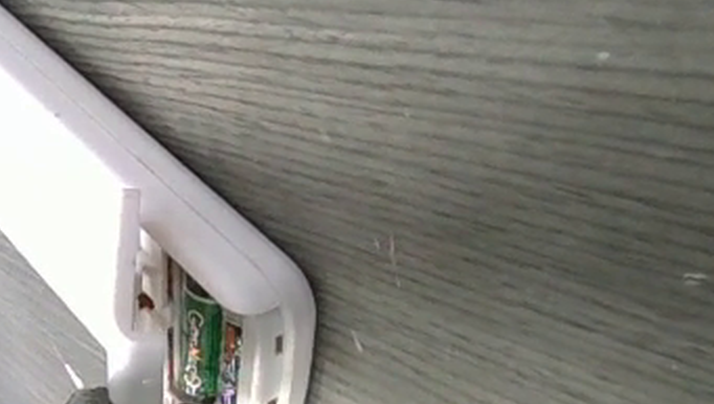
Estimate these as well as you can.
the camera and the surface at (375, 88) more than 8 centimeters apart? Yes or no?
Yes
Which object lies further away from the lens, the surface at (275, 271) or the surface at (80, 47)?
The surface at (80, 47)
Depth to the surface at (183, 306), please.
14.8 centimeters
